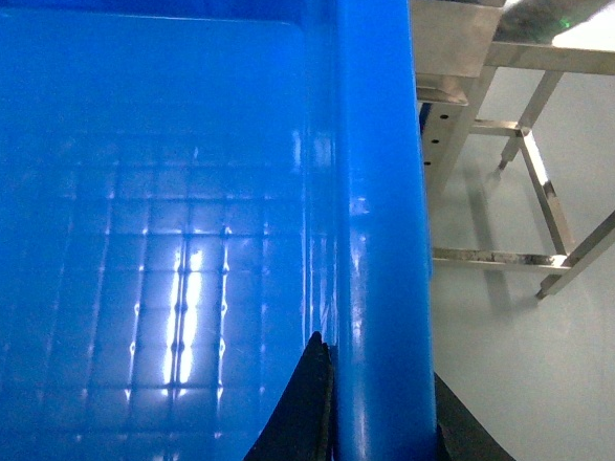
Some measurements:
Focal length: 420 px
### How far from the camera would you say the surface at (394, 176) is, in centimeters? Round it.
8 cm.

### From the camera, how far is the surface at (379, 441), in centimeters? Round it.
7 cm.

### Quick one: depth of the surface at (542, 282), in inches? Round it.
43 in.

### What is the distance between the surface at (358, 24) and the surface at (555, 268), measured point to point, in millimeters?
1044 mm.

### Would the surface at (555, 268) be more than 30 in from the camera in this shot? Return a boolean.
True

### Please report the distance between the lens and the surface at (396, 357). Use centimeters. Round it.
7 cm.

